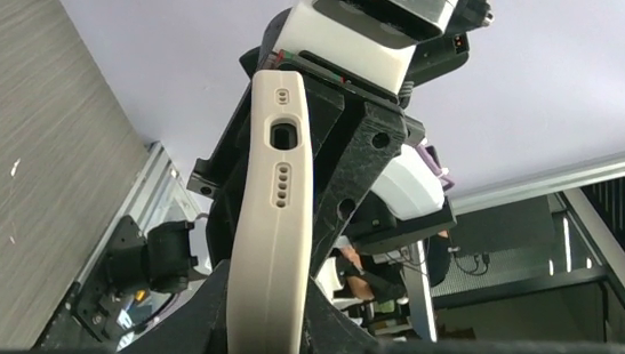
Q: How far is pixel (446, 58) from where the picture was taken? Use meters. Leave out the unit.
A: 0.299
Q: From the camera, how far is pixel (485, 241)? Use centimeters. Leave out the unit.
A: 116.9
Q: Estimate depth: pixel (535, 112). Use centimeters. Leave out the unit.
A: 86.7
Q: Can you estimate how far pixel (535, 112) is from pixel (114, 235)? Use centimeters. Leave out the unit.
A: 71.0
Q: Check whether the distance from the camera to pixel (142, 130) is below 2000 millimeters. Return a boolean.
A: True
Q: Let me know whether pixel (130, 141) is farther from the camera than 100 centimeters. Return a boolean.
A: False
